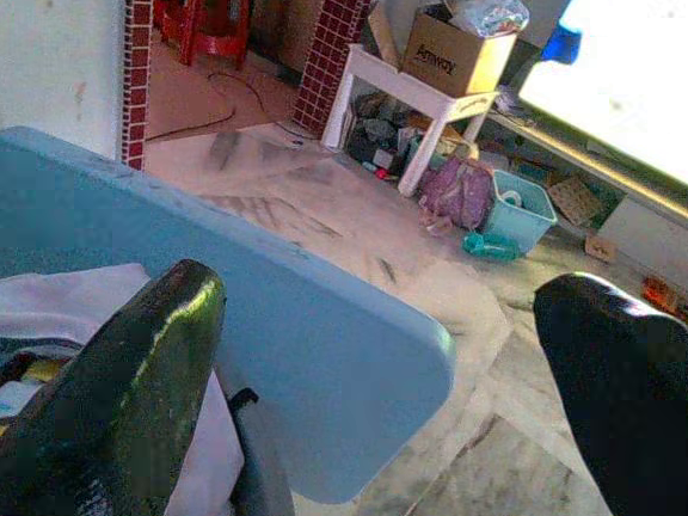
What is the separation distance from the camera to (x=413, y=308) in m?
0.31

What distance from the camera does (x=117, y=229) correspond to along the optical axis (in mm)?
328

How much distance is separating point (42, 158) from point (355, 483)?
317 mm

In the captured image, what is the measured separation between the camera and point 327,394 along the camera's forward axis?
1.071 feet

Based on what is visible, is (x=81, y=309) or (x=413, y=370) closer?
(x=81, y=309)

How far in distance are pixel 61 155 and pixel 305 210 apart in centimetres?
120.4

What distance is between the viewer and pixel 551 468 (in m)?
1.04

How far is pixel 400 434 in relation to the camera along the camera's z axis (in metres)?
0.32

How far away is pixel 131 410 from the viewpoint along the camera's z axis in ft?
0.20

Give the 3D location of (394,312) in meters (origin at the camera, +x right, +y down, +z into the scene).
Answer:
(0.032, 0.035, 0.303)

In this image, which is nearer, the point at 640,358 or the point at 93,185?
the point at 640,358

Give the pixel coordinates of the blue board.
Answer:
(258, 327)

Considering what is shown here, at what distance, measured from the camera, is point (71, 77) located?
3.460 ft

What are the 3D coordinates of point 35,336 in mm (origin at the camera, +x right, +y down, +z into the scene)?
(-128, 33, 197)

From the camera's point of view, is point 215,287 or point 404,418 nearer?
point 215,287

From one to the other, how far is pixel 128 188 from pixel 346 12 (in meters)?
1.64

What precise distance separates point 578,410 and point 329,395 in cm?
25.3

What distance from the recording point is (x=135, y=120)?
4.015ft
